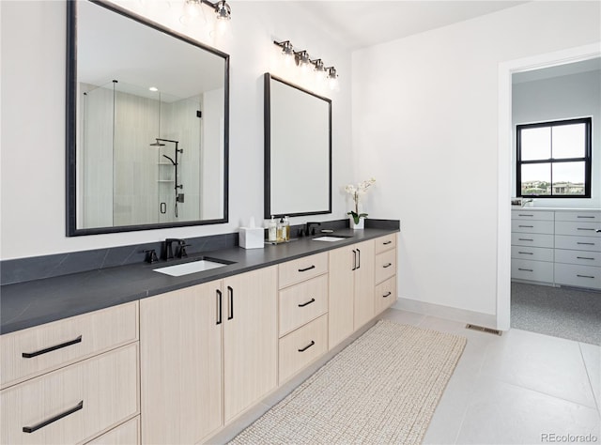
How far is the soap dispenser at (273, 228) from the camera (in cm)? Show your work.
Endpoints: (273, 217), (271, 242)
Actual span ≈ 17.9 cm
Apparent span = √((273 - 271)² + (242 - 217)²) = 25 px
Focal length ≈ 340 px
Depth = focal length · actual span / apparent span = 340 · 17.9 / 25 = 243.4 cm
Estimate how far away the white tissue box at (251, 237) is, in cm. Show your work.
Endpoints: (238, 238), (264, 238)
Actual span ≈ 17.2 cm
Apparent span = 264 - 238 = 26 px
Depth = focal length · actual span / apparent span = 340 · 17.2 / 26 = 224.9 cm
